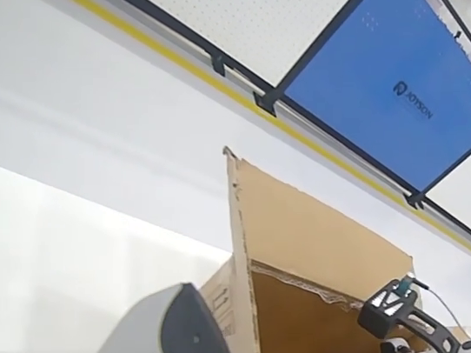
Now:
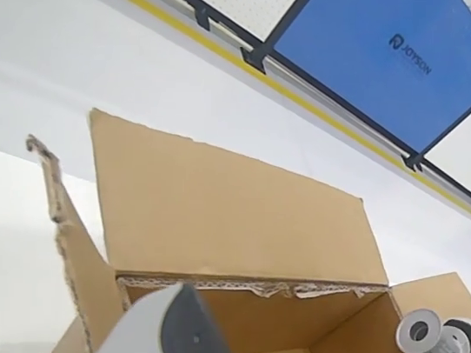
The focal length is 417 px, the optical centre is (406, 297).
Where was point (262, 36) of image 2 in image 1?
[273, 82]
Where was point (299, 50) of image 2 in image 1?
[308, 96]
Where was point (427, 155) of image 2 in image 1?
[428, 193]
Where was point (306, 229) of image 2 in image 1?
[320, 262]
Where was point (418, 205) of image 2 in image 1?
[419, 241]
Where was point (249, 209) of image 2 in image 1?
[272, 242]
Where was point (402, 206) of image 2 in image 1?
[404, 242]
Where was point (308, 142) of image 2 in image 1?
[315, 180]
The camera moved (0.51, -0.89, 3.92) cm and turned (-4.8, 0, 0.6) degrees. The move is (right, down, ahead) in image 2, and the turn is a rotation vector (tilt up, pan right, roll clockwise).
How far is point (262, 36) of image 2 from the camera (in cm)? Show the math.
Same point in image 1: (273, 82)
Lens distortion: too large to triangulate
Estimated depth ~ 216.2 cm
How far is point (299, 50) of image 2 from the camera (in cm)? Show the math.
Same point in image 1: (308, 96)
Lens distortion: too large to triangulate
Estimated depth ~ 229.4 cm
